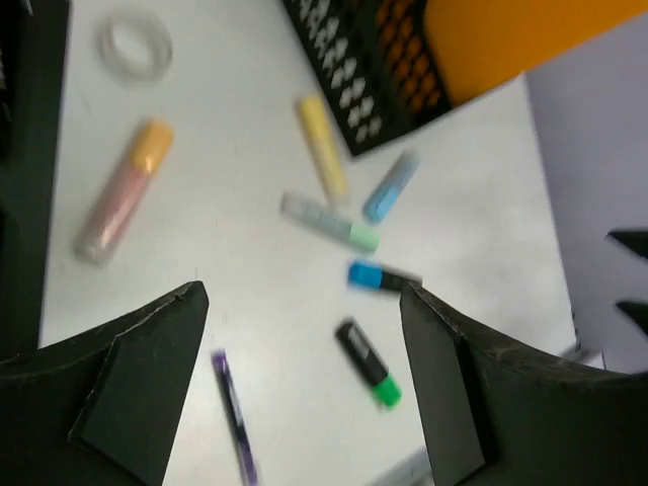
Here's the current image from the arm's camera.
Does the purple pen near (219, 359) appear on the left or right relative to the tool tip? Left
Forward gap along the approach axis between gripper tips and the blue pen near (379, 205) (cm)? Roughly 23 centimetres
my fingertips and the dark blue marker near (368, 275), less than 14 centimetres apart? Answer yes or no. No
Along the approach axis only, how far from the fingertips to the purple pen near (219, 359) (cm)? Roughly 5 centimetres
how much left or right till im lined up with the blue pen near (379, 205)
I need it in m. Right: 0.07 metres
